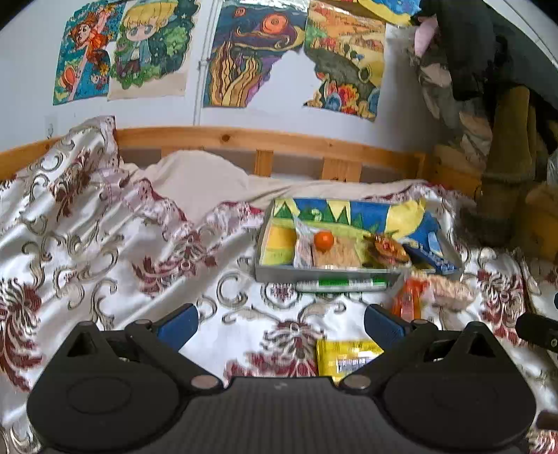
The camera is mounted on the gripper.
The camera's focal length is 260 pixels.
Query: Depth of the bedspread near (104, 245) from the viewer?
Result: approximately 33.0 centimetres
Query: From the camera, how far is point (104, 212)?
Result: approximately 40.7 centimetres
Query: Where along the depth axis is point (285, 235), counting from the camera?
Result: approximately 51.4 centimetres
